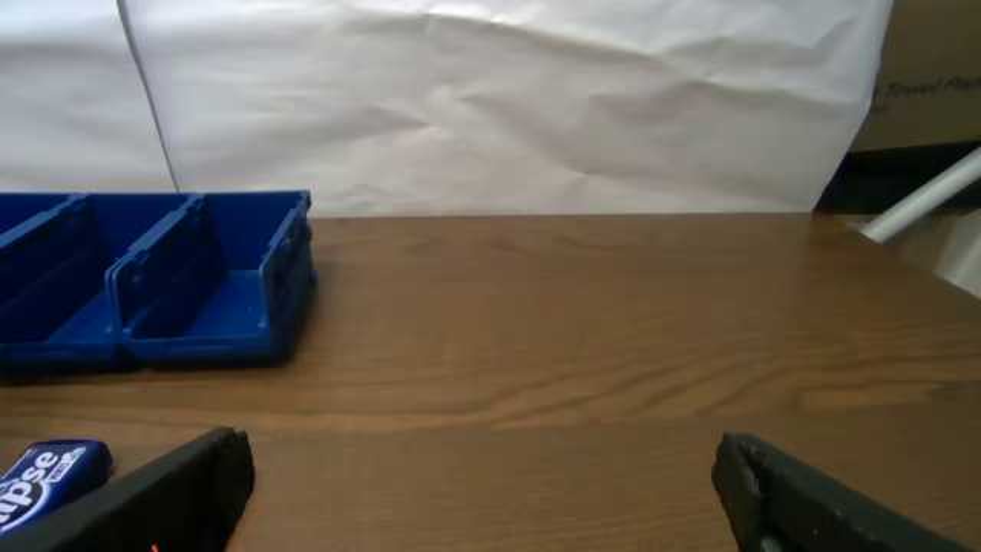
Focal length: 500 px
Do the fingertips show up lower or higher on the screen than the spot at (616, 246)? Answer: lower
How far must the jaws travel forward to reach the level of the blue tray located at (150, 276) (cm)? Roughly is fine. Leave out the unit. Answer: 24
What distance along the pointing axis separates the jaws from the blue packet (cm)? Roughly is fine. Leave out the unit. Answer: 11
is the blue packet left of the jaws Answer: yes
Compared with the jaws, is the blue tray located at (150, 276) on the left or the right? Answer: left
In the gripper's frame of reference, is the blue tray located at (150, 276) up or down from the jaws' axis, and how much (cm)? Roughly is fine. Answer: down: 9
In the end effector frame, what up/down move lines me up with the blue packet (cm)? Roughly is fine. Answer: down: 14
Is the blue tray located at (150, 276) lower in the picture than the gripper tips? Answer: no
